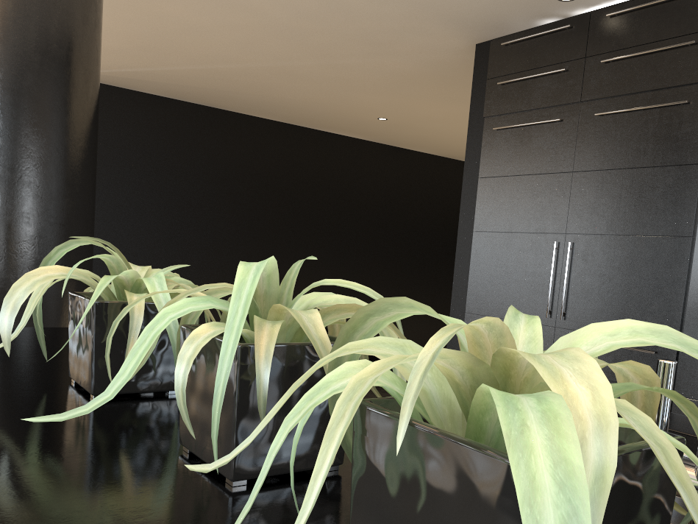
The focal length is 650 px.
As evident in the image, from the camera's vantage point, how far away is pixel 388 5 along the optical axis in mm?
3847

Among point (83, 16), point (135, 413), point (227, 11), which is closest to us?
point (135, 413)

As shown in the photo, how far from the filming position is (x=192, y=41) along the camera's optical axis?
15.8ft

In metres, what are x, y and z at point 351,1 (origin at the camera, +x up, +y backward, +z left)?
(1.47, -3.84, -0.02)

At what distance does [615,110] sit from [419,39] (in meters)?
1.45

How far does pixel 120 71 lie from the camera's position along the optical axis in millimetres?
5848

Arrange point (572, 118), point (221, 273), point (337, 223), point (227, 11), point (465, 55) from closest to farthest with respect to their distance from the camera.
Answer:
1. point (572, 118)
2. point (227, 11)
3. point (465, 55)
4. point (221, 273)
5. point (337, 223)

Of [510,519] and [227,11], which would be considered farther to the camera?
[227,11]

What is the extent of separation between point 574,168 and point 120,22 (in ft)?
10.2

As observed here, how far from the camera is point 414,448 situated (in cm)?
37

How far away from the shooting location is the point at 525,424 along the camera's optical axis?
0.27m

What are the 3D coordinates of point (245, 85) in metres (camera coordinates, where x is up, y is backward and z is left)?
(1.56, -5.98, 0.93)

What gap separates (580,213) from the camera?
3.60m

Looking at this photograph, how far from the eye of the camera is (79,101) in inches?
107

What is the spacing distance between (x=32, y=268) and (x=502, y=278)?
263cm

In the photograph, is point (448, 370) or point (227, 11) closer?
point (448, 370)

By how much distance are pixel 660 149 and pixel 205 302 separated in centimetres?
312

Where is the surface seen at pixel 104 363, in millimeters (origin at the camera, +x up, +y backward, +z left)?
(-150, -951, 362)

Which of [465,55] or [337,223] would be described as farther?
[337,223]

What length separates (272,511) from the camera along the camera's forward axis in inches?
23.1

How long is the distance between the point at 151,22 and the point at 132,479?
14.4ft

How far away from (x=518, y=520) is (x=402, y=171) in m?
8.36

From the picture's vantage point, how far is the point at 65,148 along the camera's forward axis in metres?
2.65
